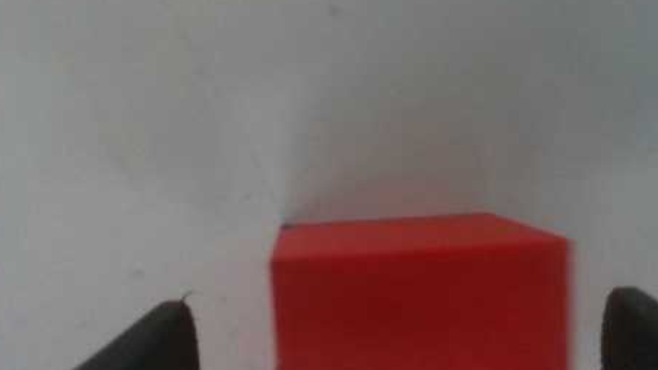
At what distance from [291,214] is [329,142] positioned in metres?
0.019

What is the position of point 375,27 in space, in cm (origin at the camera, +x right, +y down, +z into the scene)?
(1.1, -3.7, 15.6)

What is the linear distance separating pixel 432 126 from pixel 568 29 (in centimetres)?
4.1

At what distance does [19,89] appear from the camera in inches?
6.11

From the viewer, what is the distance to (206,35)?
15.5 cm

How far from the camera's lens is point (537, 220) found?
0.526 feet

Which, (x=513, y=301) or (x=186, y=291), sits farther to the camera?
(x=186, y=291)

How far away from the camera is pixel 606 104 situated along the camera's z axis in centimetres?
15.8

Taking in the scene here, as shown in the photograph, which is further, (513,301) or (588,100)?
(588,100)

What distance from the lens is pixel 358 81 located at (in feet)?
0.514

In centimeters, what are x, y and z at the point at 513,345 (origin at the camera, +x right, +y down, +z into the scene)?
(3.4, 3.0, 11.9)

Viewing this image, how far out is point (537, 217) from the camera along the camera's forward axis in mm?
160

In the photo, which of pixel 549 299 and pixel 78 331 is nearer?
pixel 549 299

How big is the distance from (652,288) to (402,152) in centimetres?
7.3

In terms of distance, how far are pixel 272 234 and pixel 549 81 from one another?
7.7 centimetres

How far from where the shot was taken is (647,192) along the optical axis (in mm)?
160

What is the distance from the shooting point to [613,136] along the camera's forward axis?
0.521ft

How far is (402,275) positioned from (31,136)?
3.67 inches

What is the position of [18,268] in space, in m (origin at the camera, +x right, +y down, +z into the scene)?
(-0.070, 0.019, 0.158)

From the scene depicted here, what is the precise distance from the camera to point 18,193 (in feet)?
0.515

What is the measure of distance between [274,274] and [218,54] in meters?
0.061
